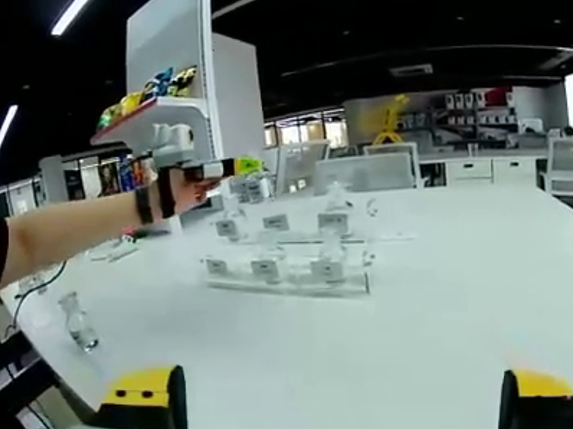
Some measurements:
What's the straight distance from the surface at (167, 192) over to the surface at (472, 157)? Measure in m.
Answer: around 2.382 m
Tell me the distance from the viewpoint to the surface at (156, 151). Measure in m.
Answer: around 0.471 m
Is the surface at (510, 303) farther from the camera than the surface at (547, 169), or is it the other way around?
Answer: the surface at (547, 169)
